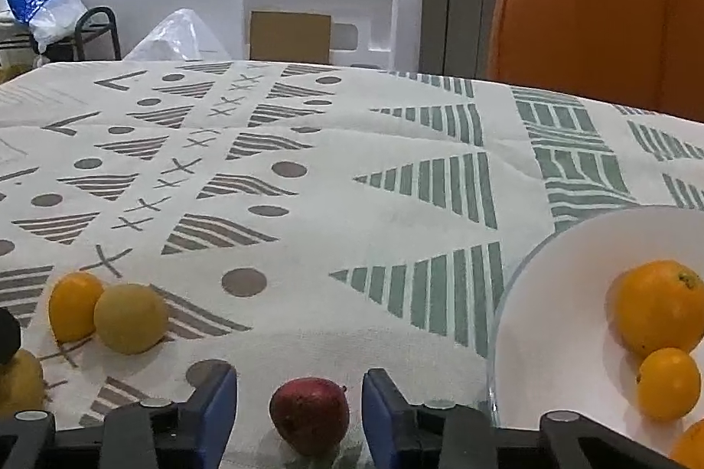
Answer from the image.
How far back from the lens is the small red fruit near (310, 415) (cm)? 16.7 cm
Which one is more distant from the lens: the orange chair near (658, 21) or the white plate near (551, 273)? the orange chair
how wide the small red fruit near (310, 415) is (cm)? 2.4 cm
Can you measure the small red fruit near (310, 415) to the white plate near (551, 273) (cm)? 9.7 cm
